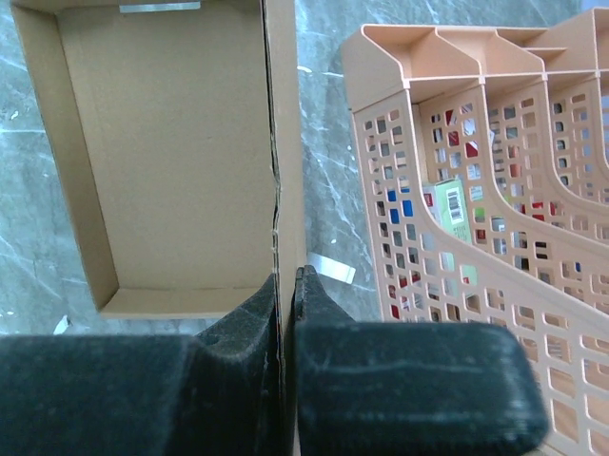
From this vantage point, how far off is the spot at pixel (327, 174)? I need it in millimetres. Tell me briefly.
The spot at pixel (327, 174) has a depth from the camera of 362 mm.

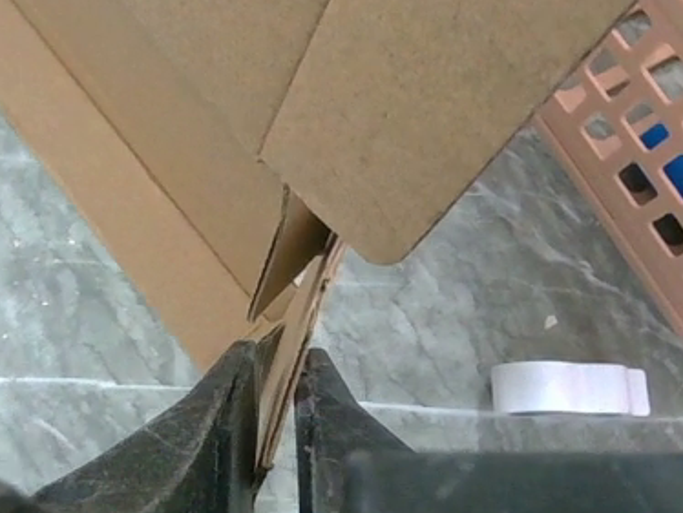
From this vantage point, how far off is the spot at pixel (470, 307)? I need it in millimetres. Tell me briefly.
The spot at pixel (470, 307) has a depth from the camera of 256 mm.

